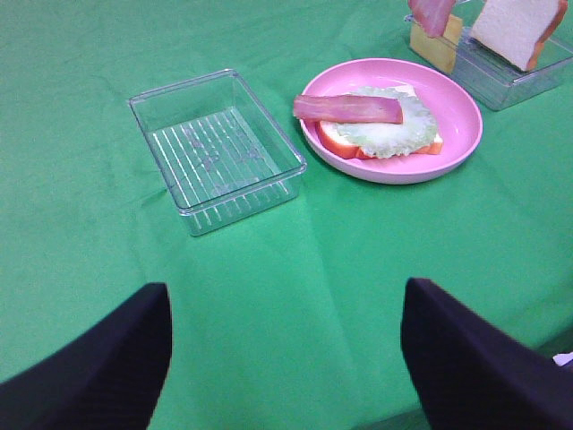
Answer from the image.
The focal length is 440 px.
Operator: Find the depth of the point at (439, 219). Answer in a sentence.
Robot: It's 45.0 cm away.
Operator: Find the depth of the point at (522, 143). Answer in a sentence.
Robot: It's 52.4 cm away.
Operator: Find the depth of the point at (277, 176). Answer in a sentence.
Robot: It's 42.4 cm away.
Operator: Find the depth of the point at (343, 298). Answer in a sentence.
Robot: It's 39.2 cm away.
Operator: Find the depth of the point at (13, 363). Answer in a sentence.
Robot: It's 35.5 cm away.
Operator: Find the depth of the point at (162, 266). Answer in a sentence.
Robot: It's 41.3 cm away.
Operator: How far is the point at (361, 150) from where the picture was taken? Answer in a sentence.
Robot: It's about 48.7 cm away.
